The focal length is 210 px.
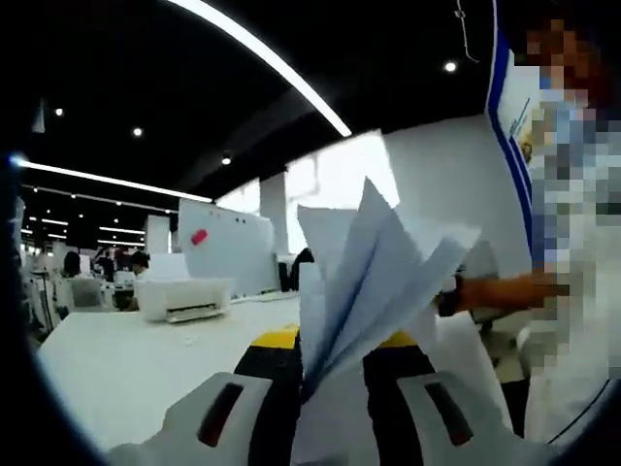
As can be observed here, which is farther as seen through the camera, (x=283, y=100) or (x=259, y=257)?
(x=283, y=100)

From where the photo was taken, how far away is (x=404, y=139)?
8.182 feet

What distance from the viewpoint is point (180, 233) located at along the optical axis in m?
0.927

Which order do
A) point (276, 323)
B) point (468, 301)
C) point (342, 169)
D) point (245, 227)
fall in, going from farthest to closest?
1. point (342, 169)
2. point (245, 227)
3. point (276, 323)
4. point (468, 301)

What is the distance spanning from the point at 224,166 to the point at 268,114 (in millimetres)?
1538

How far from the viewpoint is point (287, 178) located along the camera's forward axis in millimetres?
3409

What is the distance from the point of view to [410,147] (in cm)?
244.0

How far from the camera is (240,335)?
452mm

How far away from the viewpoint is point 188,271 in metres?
0.927

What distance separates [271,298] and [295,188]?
246.6 centimetres

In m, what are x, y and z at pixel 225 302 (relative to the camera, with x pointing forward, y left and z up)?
(0.777, 0.447, -0.298)

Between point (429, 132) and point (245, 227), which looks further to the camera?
point (429, 132)

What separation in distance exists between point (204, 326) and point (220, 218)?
88.9 cm

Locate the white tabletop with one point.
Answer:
[126, 359]

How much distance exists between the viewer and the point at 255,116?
2299 mm

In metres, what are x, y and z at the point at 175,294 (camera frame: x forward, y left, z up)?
(0.574, 0.564, -0.223)

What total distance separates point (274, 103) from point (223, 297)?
7.794 ft

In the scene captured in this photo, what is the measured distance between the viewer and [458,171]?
2093mm

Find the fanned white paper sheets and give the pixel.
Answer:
[374, 282]
